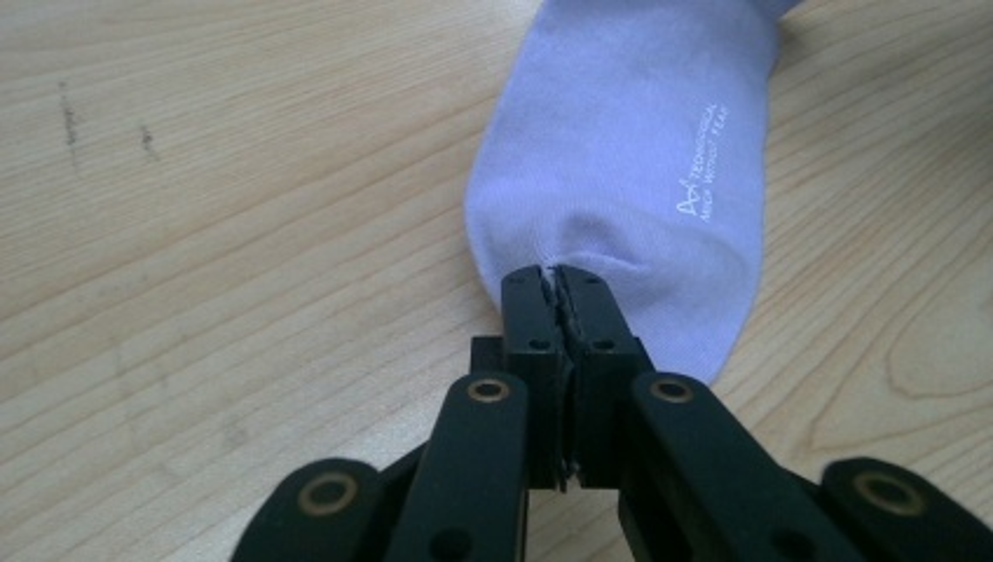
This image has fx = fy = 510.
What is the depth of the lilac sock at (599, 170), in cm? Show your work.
Real size ≈ 7.9 cm
Edges: (478, 154), (761, 193)
Size in the image = sqrt((761 - 478)^2 + (193 - 154)^2) = 286 px
Depth = focal length * real size / size in the image = 510 * 7.9 / 286 = 14.1 cm
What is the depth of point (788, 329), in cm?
13.2
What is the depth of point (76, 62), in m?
0.17
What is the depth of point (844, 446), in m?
0.12
